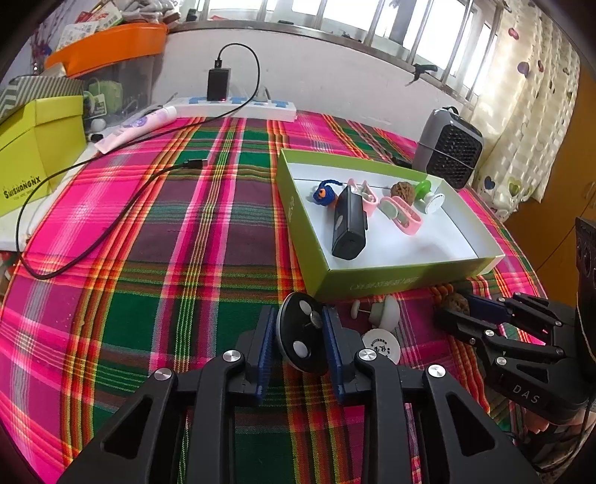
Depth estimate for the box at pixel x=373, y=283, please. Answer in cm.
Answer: approx. 13.7 cm
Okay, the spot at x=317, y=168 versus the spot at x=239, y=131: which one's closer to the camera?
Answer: the spot at x=317, y=168
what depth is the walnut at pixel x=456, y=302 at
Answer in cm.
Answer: approx. 14.3 cm
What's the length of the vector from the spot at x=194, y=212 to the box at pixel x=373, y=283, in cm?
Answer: approx. 14.7 cm
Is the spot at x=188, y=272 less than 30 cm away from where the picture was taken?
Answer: yes
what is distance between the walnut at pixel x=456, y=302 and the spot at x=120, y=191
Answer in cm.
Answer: approx. 31.7 cm
